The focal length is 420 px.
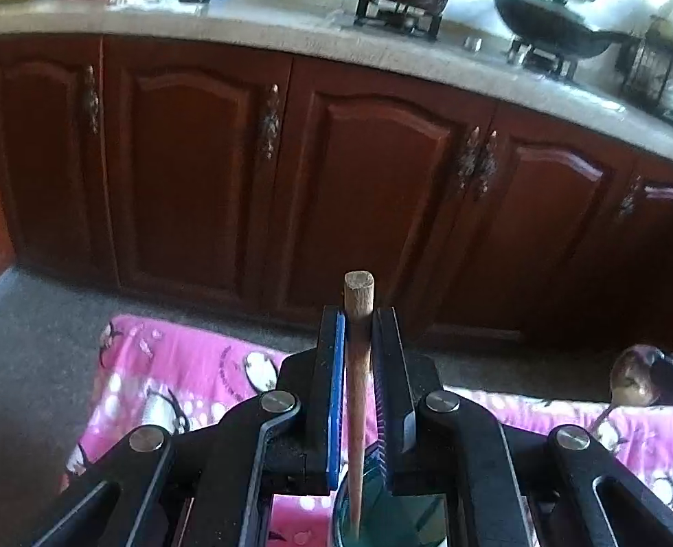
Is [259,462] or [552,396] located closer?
[259,462]

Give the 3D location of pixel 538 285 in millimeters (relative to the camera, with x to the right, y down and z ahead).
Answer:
(517, 42, 1006)

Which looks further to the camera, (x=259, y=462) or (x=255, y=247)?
(x=255, y=247)

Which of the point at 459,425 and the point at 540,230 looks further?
the point at 540,230

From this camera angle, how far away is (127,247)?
97.4cm

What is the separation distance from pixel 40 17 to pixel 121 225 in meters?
0.53

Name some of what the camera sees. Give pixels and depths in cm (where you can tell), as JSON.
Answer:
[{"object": "metal spoon", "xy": [632, 380]}, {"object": "wooden chopstick", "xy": [358, 404]}, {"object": "pink penguin cloth", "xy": [141, 390], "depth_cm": 35.9}]

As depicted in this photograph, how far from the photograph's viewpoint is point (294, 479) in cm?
7.2

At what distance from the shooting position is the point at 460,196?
85.4 cm

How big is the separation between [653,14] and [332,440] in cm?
164.1

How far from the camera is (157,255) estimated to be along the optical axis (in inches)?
38.84

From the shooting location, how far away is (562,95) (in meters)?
0.69

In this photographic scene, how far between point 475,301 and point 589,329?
0.43 meters

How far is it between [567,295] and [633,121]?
19.68 inches

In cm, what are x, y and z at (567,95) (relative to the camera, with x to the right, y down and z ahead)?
(46.2, -34.4, 69.7)

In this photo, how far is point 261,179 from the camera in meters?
0.85

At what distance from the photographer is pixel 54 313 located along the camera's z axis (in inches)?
39.70

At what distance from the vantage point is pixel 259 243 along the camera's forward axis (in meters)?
0.95
